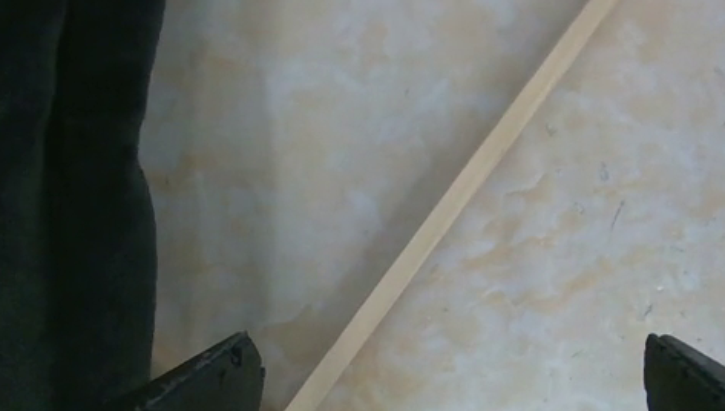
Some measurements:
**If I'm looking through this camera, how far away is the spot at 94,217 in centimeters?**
26.3 cm

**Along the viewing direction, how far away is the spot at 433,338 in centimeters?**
35.3 cm

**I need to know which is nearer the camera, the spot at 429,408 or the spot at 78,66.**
The spot at 78,66

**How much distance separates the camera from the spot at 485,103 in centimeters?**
37.0 cm

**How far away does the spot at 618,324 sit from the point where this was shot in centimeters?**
34.8 cm

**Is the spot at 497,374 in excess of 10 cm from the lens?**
Yes

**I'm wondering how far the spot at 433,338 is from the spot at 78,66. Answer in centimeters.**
20.7 cm

